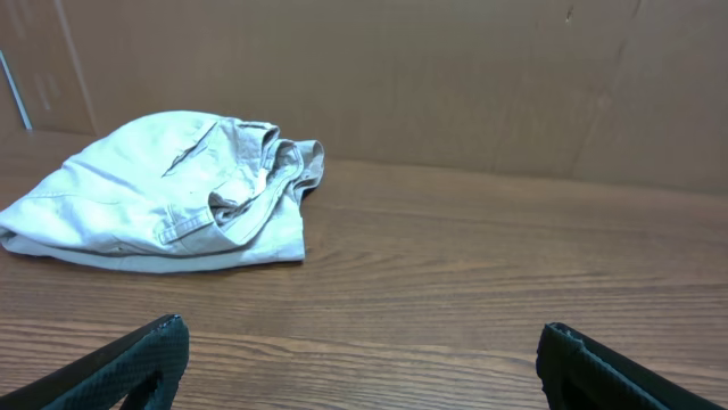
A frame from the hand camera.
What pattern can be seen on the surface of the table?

It has streaky wood grain lines running across it.

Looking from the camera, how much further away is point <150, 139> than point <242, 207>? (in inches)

2.4 inches.

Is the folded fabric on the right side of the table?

No, it's on the left.

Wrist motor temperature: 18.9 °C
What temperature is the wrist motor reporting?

18.9 °C

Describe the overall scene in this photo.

A crumpled, pale garment lies on a brown wooden surface, with a plain brown panel behind it. Two dark gripper fingers reach in from the bottom corners, and the rest of the surface is empty.

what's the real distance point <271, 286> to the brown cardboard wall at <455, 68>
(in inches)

16.3 inches.

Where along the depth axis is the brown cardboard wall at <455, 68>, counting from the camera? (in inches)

21.8 inches.

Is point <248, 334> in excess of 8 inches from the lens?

Yes.

